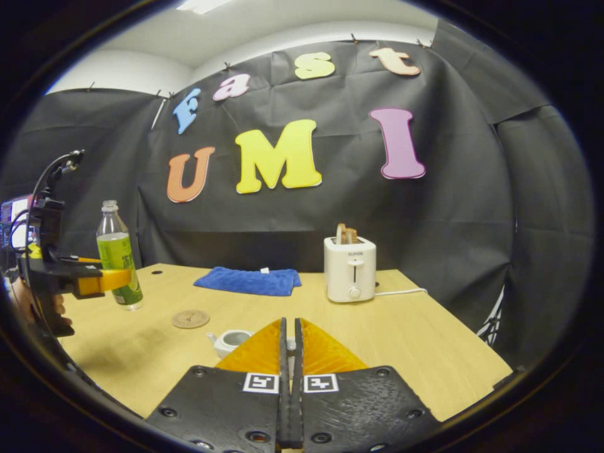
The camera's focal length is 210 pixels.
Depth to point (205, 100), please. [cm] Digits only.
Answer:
96.8
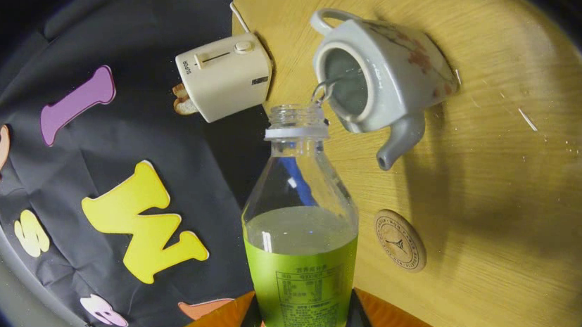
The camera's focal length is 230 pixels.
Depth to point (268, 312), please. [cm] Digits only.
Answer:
9.0
